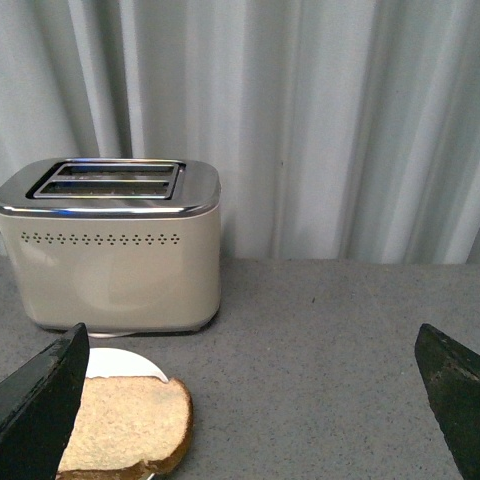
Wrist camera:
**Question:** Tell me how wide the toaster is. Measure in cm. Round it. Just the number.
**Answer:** 24

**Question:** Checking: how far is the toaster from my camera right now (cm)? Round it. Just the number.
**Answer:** 42

